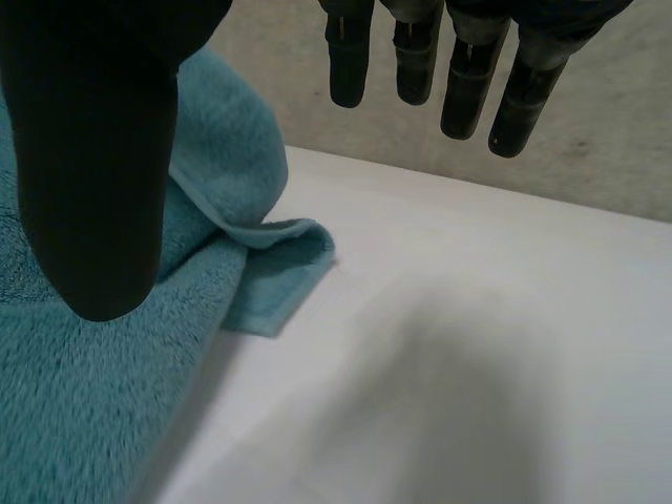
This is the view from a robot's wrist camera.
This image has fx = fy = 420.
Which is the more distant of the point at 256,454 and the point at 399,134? The point at 399,134
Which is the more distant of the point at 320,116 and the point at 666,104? The point at 320,116
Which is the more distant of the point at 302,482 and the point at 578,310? The point at 578,310
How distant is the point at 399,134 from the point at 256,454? 0.583 metres
